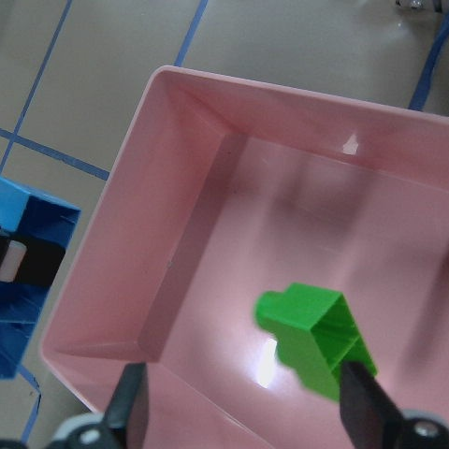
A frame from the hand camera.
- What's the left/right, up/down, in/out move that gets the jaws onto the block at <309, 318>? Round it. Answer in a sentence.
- The three-part move needed to put the fingertips on the block at <309, 318> is 0.04 m right, 0.00 m up and 0.06 m forward.
